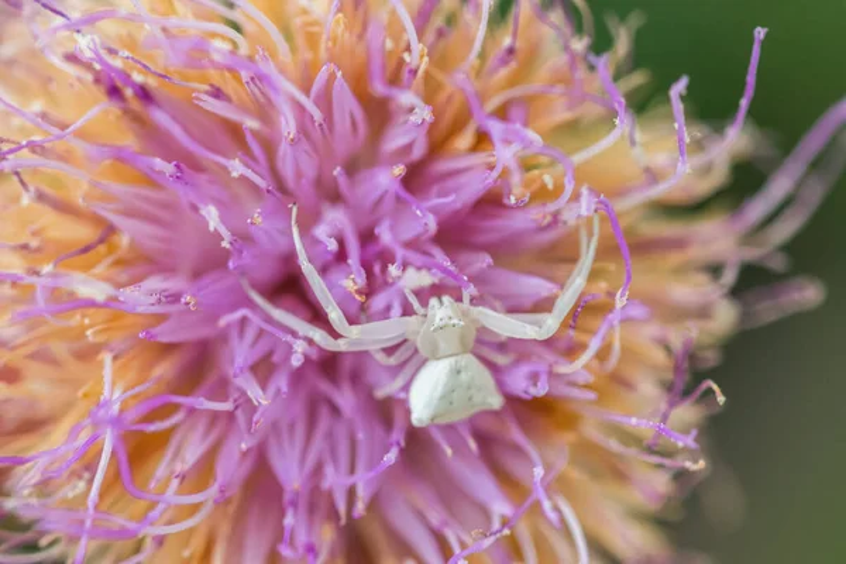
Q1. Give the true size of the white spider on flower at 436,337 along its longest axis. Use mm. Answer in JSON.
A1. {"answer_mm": 17}

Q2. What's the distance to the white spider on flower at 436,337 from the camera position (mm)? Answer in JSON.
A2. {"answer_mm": 68}

